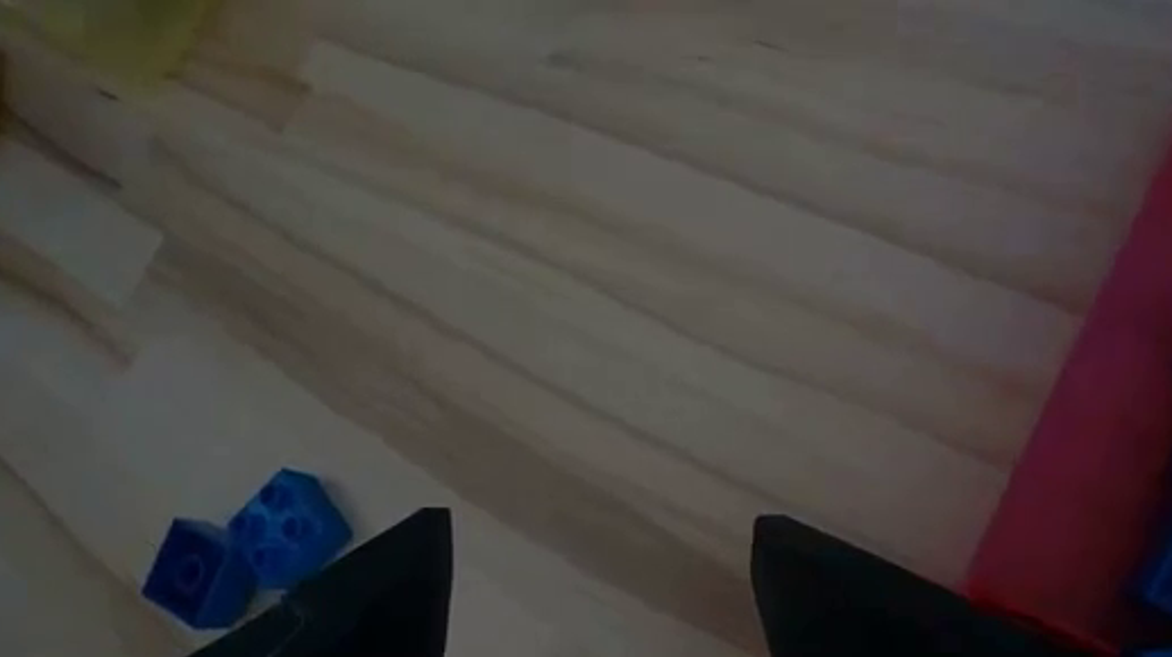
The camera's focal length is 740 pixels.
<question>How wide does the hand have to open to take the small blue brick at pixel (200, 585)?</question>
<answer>39 millimeters</answer>
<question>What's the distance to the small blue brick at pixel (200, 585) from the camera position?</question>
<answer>269 millimeters</answer>
